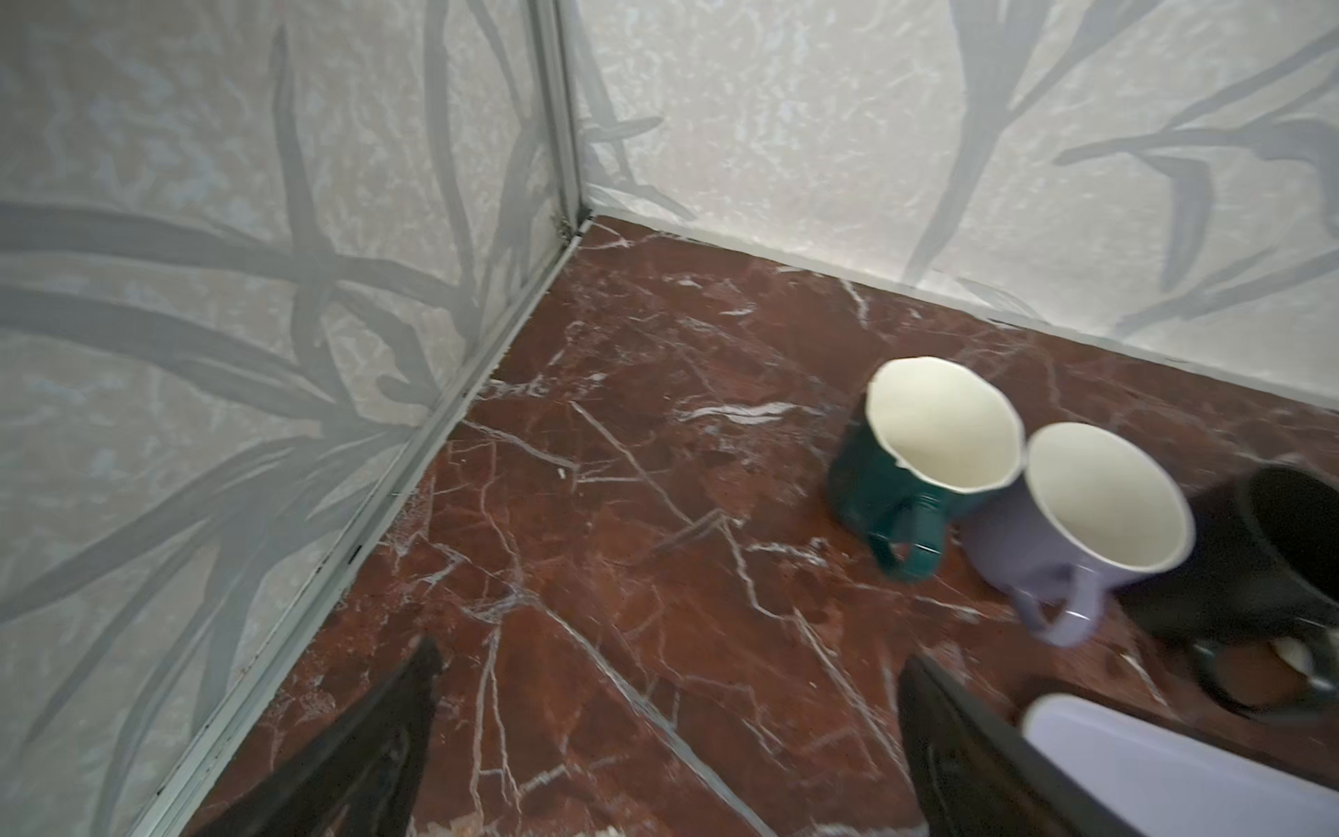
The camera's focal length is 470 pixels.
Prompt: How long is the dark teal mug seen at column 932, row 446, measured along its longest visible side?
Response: 11.7 cm

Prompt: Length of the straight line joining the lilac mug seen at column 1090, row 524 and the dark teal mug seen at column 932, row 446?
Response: 11.8 cm

